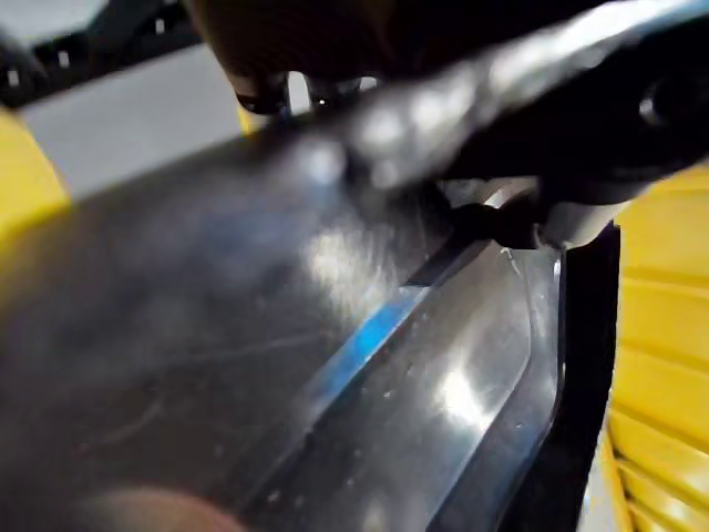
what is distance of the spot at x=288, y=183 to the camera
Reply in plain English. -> The spot at x=288, y=183 appears at a camera distance of 76 mm.
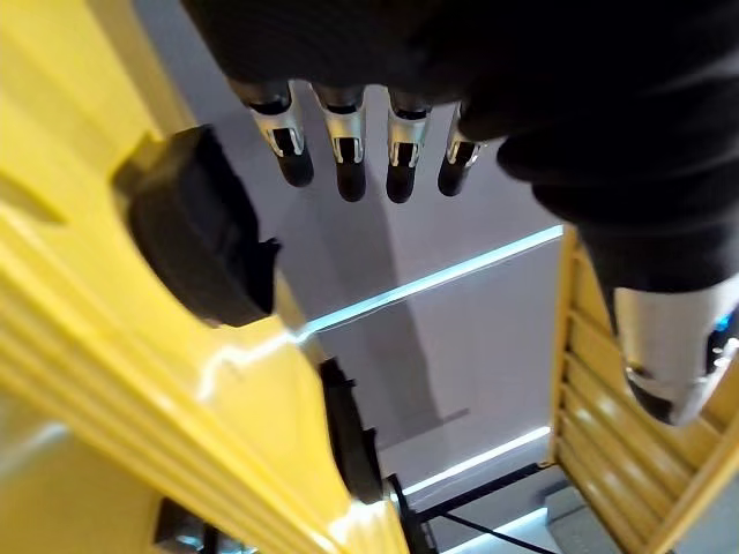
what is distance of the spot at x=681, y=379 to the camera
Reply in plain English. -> The spot at x=681, y=379 appears at a camera distance of 138 mm.
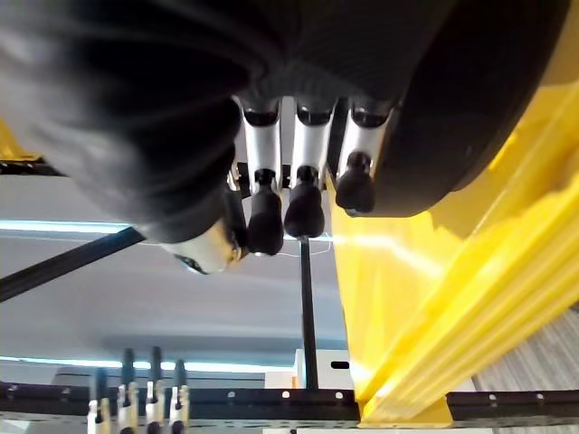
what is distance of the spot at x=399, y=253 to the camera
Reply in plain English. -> The spot at x=399, y=253 appears at a camera distance of 227 mm.
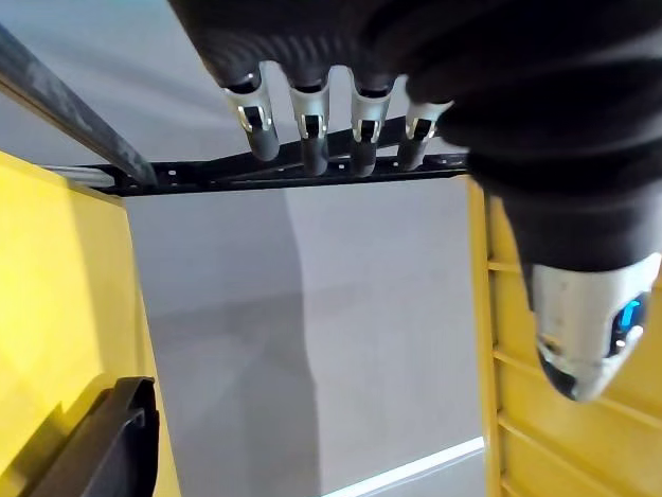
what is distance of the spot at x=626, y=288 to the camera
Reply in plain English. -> The spot at x=626, y=288 appears at a camera distance of 73 mm.
